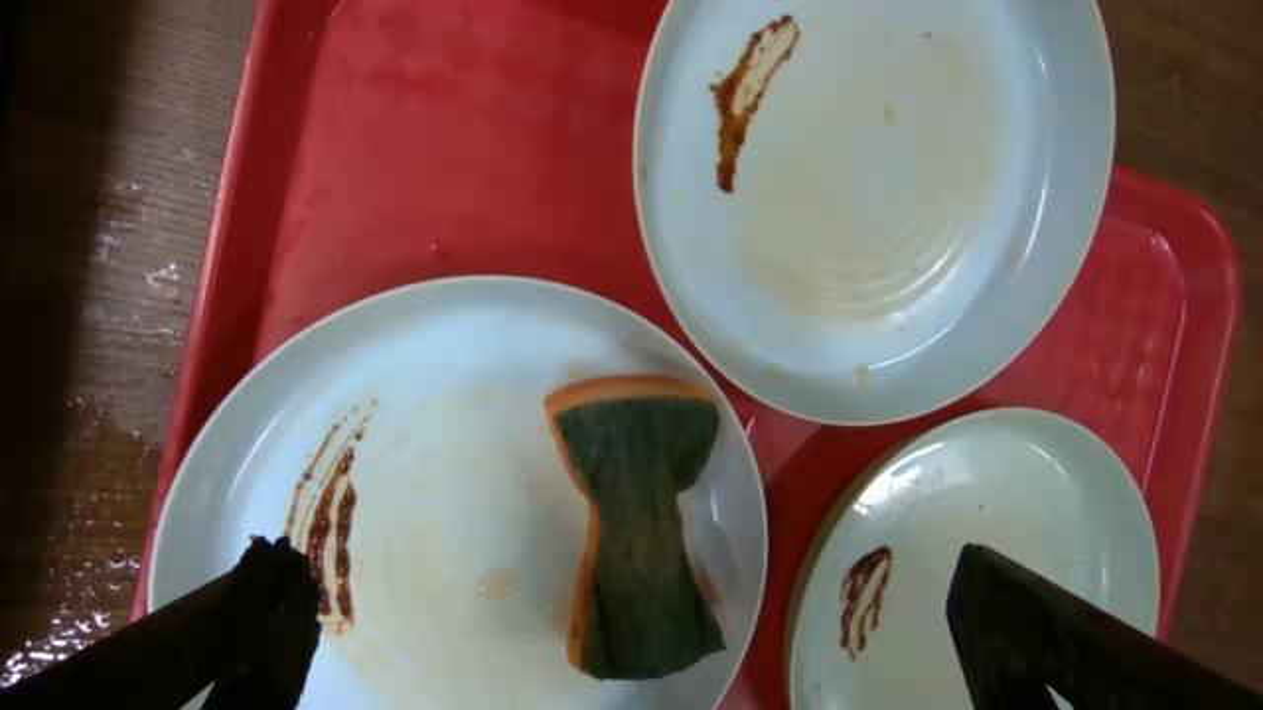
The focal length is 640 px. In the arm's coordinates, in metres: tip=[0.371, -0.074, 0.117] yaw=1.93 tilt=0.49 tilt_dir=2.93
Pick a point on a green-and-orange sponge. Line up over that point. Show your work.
Green-and-orange sponge: pixel (636, 523)
Where the gripper would land: (526, 437)
Error right in the image ≈ 0.031 m
Error up in the image ≈ -0.023 m
Image right, in the arm's axes = (cos(yaw), sin(yaw)) = (cos(1.93), sin(1.93)) = (-0.352, 0.936)
Image up, in the arm's axes = (-sin(yaw), cos(yaw)) = (-0.936, -0.352)
Move = error right * image right + error up * image up = 0.031 * (-0.352, 0.936) + (-0.023) * (-0.936, -0.352) = (0.011, 0.037) m
New position = tip + move = (0.371, -0.074) + (0.011, 0.037) = (0.382, -0.037) m
Distance to move = sqrt(0.011^2 + 0.037^2) = 0.039 m
Already lined up (within 0.02 m)? 0.039 >= 0.02, so no
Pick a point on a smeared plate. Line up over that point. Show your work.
Smeared plate: pixel (437, 454)
Where the gripper would land: (526, 437)
Error right in the image ≈ -0.029 m
Error up in the image ≈ -0.005 m
Image right, in the arm's axes = (cos(yaw), sin(yaw)) = (cos(1.93), sin(1.93)) = (-0.352, 0.936)
Image up, in the arm's axes = (-sin(yaw), cos(yaw)) = (-0.936, -0.352)
Move = error right * image right + error up * image up = -0.029 * (-0.352, 0.936) + (-0.005) * (-0.936, -0.352) = (0.015, -0.025) m
New position = tip + move = (0.371, -0.074) + (0.015, -0.025) = (0.386, -0.099) m
Distance to move = sqrt(0.015^2 + (-0.025)^2) = 0.029 m
Already lined up (within 0.02 m)? 0.029 >= 0.02, so no
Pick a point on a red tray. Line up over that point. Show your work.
Red tray: pixel (474, 160)
Where the gripper would land: (526, 437)
Error right in the image ≈ -0.017 m
Error up in the image ≈ 0.090 m
Image right, in the arm's axes = (cos(yaw), sin(yaw)) = (cos(1.93), sin(1.93)) = (-0.352, 0.936)
Image up, in the arm's axes = (-sin(yaw), cos(yaw)) = (-0.936, -0.352)
Move = error right * image right + error up * image up = -0.017 * (-0.352, 0.936) + 0.090 * (-0.936, -0.352) = (-0.078, -0.048) m
New position = tip + move = (0.371, -0.074) + (-0.078, -0.048) = (0.293, -0.122) m
Distance to move = sqrt((-0.078)^2 + (-0.048)^2) = 0.092 m
Already lined up (within 0.02 m)? 0.092 >= 0.02, so no
